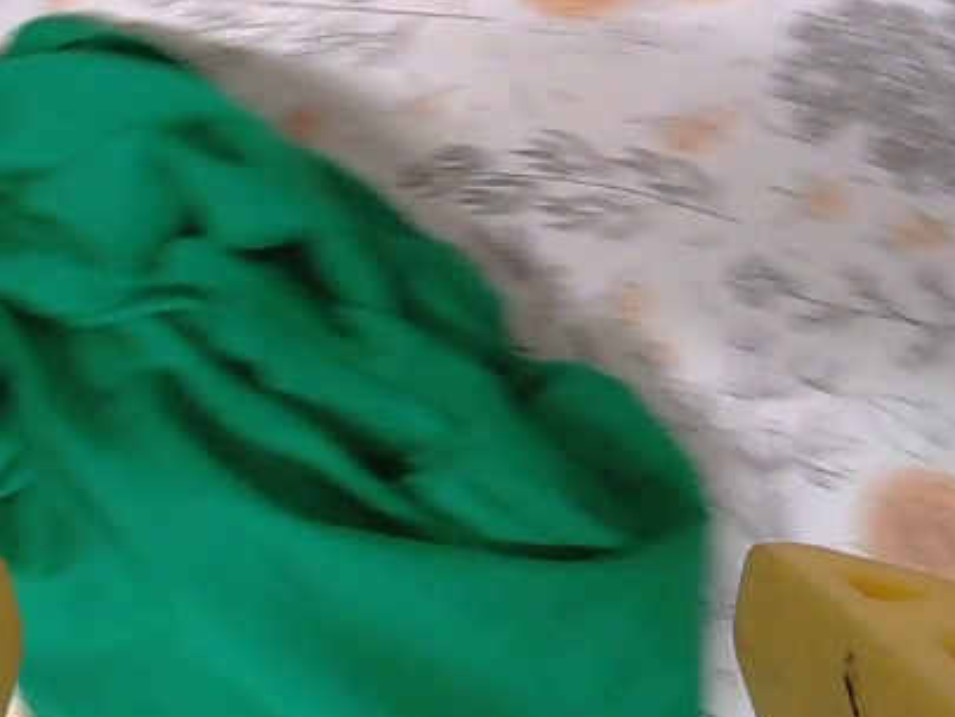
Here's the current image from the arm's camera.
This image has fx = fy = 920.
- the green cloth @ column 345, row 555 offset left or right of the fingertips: left 5 millimeters
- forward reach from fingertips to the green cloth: 92 millimeters
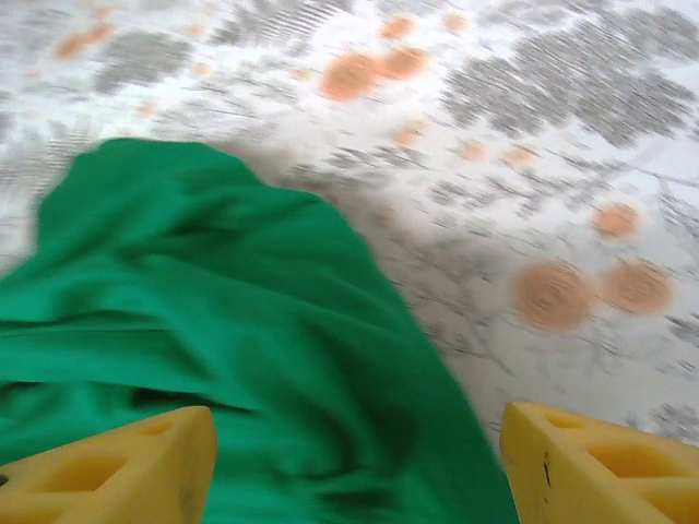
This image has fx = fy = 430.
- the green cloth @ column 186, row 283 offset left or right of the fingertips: left 71 millimeters
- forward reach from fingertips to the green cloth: 91 millimeters
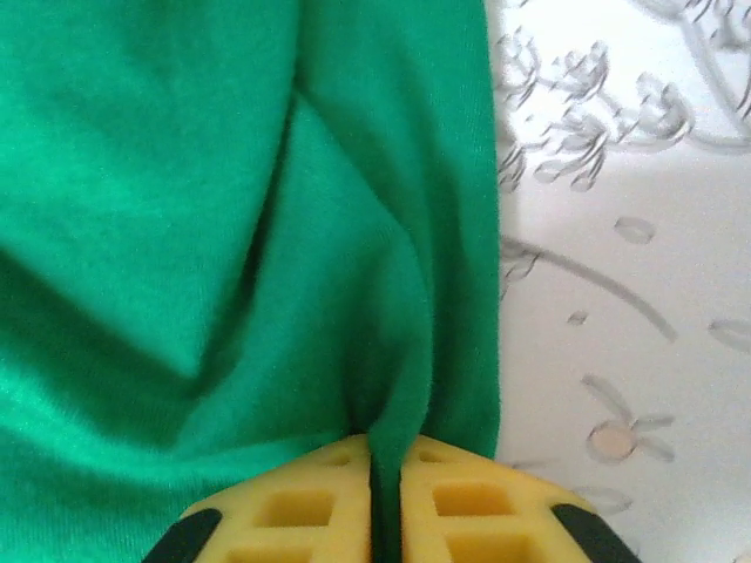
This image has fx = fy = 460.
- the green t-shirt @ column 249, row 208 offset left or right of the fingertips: left 27 millimeters
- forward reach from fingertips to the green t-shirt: 22 millimeters
